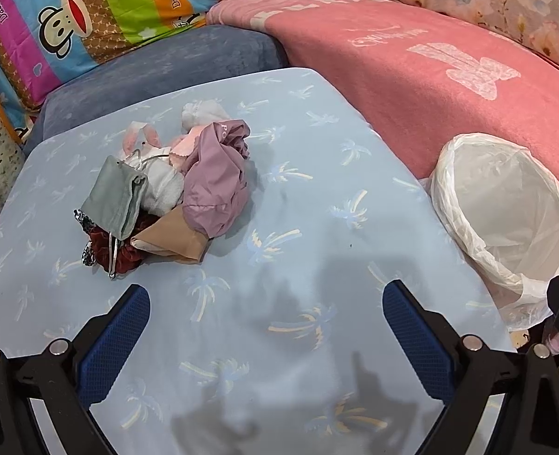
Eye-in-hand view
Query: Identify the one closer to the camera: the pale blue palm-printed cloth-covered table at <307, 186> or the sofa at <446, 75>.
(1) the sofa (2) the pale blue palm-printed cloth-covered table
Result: (2) the pale blue palm-printed cloth-covered table
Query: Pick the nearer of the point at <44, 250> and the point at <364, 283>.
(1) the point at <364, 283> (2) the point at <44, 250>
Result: (1) the point at <364, 283>
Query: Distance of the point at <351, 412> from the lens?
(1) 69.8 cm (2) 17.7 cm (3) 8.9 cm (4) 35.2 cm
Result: (2) 17.7 cm
